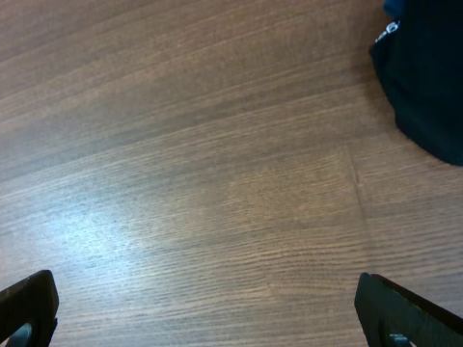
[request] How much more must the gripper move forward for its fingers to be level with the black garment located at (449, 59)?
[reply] 14.2 cm.
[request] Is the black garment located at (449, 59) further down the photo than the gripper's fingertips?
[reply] Nope.
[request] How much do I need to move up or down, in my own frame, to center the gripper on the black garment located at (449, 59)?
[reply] 5.5 cm up.
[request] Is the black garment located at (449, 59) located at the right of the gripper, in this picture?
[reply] Yep.
